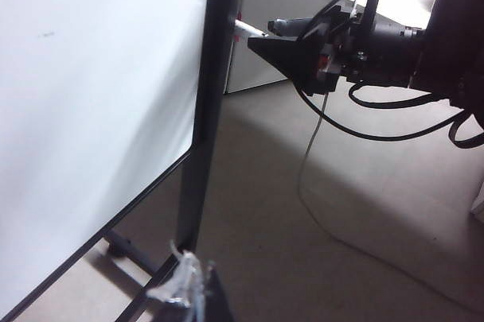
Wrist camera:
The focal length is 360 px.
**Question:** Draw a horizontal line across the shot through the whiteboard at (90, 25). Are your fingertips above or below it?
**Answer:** The fingertips appear below the whiteboard at (90, 25) in the shot.

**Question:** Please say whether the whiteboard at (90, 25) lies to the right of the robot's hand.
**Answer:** no

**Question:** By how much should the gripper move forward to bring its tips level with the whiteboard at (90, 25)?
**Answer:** In the gripper's forward direction, the gap from the tips to the whiteboard at (90, 25) measures 0.183 m.

